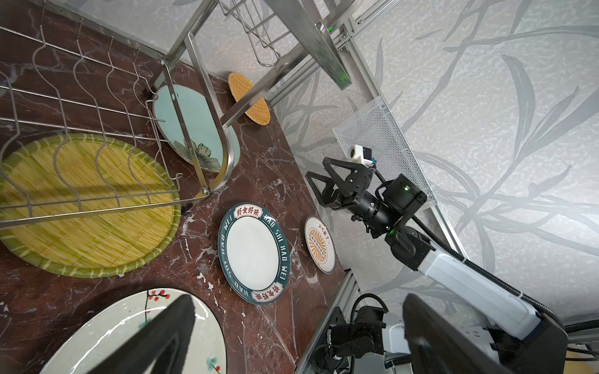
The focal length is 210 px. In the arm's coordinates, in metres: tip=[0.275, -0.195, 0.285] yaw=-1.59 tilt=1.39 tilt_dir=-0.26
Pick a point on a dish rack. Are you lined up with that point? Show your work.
Dish rack: at (310, 27)
Where the gripper would land if lowered vertically: (81, 373)
Offset right in the picture ~ -0.055 m (as if seen from straight overhead; perspective puts the point's pixel right of the landing spot)
Offset up in the picture ~ 0.124 m
Picture right, in the arm's axes = (cos(yaw), sin(yaw)) = (cos(-1.59), sin(-1.59)) = (-0.019, -1.000)
Picture up, in the arm's axes = (-sin(yaw), cos(yaw)) = (1.000, -0.019)
Move = offset right * picture right + offset up * picture up = -0.055 * (-0.019, -1.000) + 0.124 * (1.000, -0.019) = (0.125, 0.053) m
Goal = tip + move = (0.275, -0.195) + (0.125, 0.053) = (0.400, -0.142) m
Distance to move = sqrt(0.125**2 + 0.053**2) = 0.136 m
Lined up (within 0.02 m)? 0.136 >= 0.02, so no
